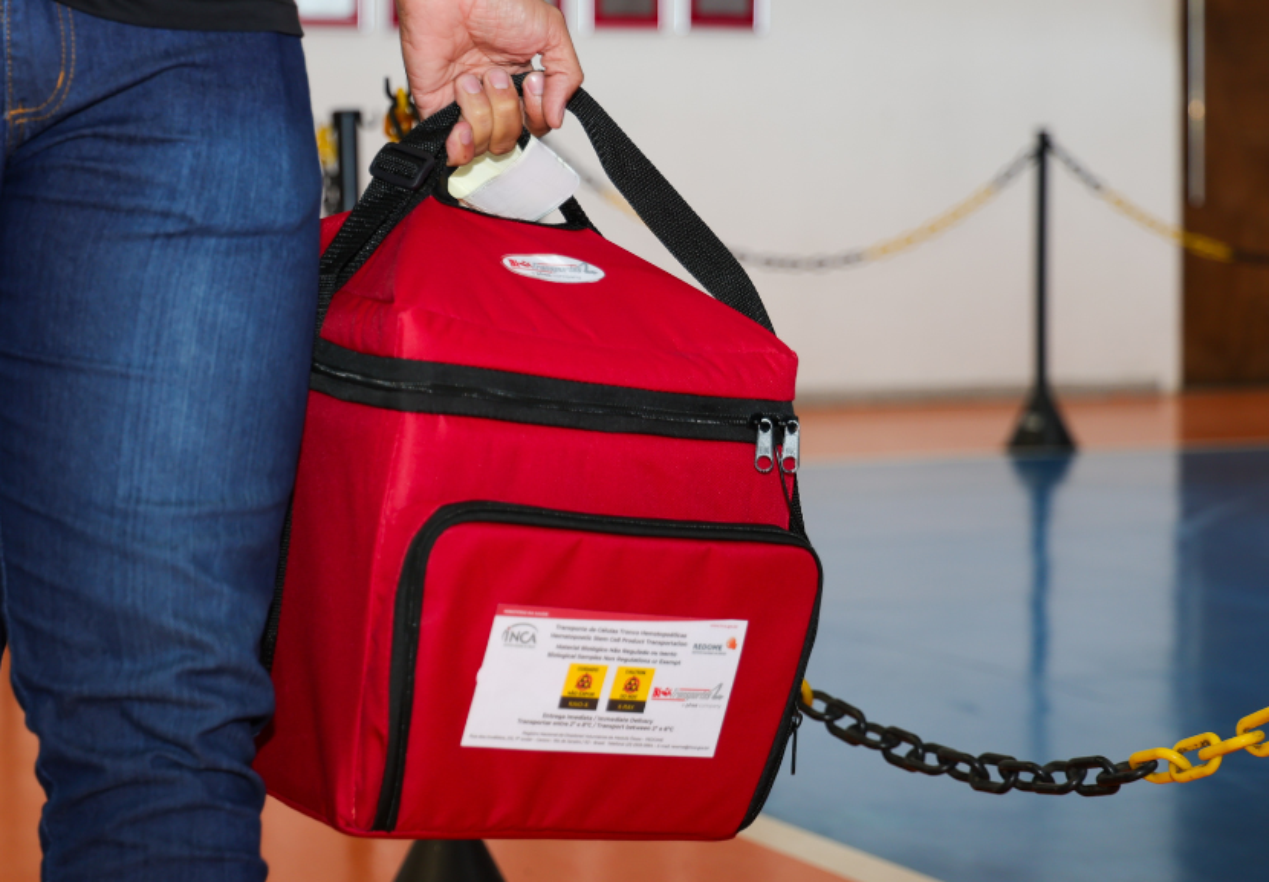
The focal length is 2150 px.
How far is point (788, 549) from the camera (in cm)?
124.4
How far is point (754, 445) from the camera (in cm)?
125.1
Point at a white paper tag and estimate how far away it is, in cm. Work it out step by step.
Location: (603, 684)
Opposite edges: (477, 687), (734, 677)
Apparent size = √((734 − 477)² + (687 − 677)²) = 257 px
Physical size ≈ 14.3 cm
Depth = focal length × physical size ÷ apparent size = 2150 × 14.3 ÷ 257 = 119.6 cm
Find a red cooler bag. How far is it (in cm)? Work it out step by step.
Location: (537, 526)
Opposite edges: (543, 832), (574, 98)
Apparent size = √((574 − 543)² + (832 − 98)²) = 735 px
Physical size ≈ 40.8 cm
Depth = focal length × physical size ÷ apparent size = 2150 × 40.8 ÷ 735 = 119.3 cm
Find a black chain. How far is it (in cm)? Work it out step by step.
Location: (970, 763)
Opposite edges: (801, 711), (1153, 772)
Apparent size = √((1153 − 801)² + (772 − 711)²) = 357 px
Physical size ≈ 25.4 cm
Depth = focal length × physical size ÷ apparent size = 2150 × 25.4 ÷ 357 = 153.0 cm
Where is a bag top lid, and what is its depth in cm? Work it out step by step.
Location: (546, 309)
Opposite edges: (326, 245), (794, 359)
Apparent size = √((794 − 326)² + (359 − 245)²) = 482 px
Physical size ≈ 27.3 cm
Depth = focal length × physical size ÷ apparent size = 2150 × 27.3 ÷ 482 = 121.8 cm
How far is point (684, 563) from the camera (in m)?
1.197
